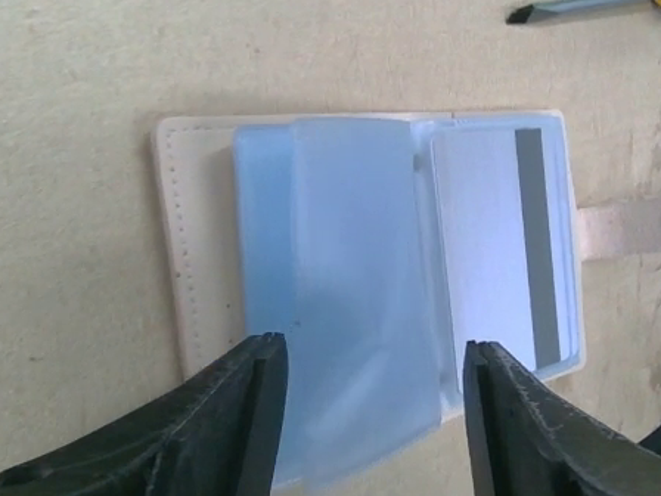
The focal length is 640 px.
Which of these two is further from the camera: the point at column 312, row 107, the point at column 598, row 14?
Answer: the point at column 598, row 14
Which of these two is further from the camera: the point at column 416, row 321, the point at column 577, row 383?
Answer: the point at column 577, row 383
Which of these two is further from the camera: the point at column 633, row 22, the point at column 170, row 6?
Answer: the point at column 633, row 22
